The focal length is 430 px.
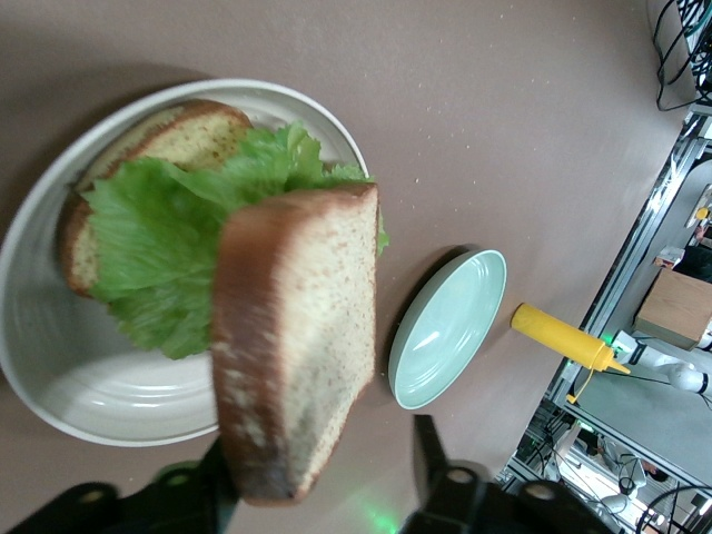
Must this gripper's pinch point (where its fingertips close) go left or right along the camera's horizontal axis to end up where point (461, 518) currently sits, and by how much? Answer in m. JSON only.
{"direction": "right", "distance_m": 0.032}

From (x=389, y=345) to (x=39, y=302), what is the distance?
12.60 inches

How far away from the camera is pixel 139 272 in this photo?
0.564ft

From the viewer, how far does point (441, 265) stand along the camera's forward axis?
0.450 meters

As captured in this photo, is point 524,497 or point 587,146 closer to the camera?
point 524,497

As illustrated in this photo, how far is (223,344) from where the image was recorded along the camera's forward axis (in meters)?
0.093

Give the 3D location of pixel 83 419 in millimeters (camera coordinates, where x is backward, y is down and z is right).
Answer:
(-208, 72, -135)

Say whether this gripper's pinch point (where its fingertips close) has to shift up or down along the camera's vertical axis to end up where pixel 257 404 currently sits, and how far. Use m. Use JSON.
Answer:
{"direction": "up", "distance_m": 0.033}

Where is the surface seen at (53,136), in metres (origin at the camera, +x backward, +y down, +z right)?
(-0.166, -0.053, -0.119)

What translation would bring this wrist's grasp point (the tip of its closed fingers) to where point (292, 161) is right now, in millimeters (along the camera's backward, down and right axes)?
(-35, -113, -21)

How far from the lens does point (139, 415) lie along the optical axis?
0.236 m

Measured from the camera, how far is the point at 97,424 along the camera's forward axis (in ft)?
0.706

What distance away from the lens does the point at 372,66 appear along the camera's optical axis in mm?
266

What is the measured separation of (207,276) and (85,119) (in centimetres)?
7.9

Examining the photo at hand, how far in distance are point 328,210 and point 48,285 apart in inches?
5.46

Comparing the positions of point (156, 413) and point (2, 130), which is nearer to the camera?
point (2, 130)

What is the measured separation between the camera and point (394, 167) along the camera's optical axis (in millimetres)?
324

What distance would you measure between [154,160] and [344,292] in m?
0.099

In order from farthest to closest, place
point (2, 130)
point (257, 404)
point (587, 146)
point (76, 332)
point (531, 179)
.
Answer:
point (587, 146) > point (531, 179) > point (76, 332) > point (2, 130) > point (257, 404)

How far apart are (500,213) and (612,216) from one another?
622 mm

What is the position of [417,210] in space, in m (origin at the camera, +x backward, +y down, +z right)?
(-0.372, -0.052, 0.050)

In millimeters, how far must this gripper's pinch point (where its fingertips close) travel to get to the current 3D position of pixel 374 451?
411

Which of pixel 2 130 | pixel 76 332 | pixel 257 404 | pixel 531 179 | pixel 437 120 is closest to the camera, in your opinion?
pixel 257 404

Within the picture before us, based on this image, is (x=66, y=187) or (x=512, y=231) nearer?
(x=66, y=187)

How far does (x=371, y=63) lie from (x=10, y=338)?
232mm

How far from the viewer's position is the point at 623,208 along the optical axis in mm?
1025

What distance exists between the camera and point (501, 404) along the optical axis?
97.8 cm
